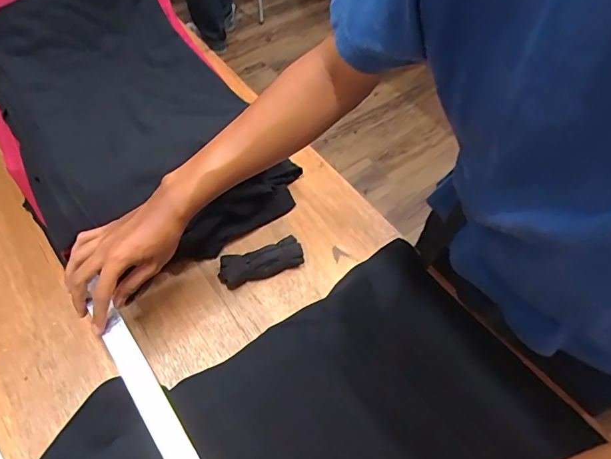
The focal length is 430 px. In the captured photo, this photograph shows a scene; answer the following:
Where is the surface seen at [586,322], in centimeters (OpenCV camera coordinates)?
(24.7, 8.4, 40.6)

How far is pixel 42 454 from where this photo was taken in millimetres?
470

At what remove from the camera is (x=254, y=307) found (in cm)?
62.0

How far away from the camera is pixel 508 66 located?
33.2 cm

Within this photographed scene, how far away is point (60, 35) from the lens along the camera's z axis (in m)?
0.712

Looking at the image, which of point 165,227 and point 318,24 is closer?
point 165,227

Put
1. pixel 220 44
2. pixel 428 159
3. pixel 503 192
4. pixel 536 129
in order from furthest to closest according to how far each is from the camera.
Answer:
pixel 220 44 > pixel 428 159 > pixel 503 192 > pixel 536 129

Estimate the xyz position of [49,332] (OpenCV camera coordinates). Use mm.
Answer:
(-351, 141, 551)

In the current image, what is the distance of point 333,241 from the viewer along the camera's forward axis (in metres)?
0.704

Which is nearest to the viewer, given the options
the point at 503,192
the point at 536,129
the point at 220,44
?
the point at 536,129

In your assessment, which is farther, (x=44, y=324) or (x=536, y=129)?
(x=44, y=324)

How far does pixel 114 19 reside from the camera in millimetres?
779

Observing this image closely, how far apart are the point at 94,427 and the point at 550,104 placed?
54.8cm

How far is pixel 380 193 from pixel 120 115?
4.235 ft

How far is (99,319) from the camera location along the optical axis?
1.498ft

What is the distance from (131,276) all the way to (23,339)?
215mm

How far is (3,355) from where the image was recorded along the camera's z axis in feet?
1.741

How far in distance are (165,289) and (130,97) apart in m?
0.339

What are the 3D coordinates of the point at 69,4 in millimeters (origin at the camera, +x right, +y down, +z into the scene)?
(-408, -385, 736)

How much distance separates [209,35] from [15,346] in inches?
77.42

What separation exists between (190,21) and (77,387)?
7.040 feet

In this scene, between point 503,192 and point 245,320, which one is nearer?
point 503,192

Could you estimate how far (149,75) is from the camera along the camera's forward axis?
0.757m
